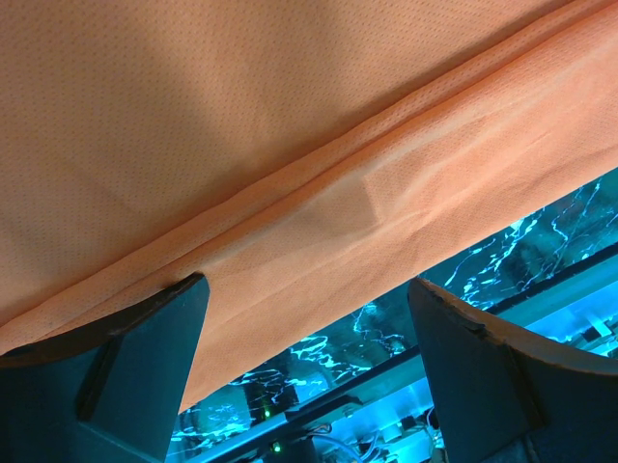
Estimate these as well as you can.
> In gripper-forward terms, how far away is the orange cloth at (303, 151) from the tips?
11mm
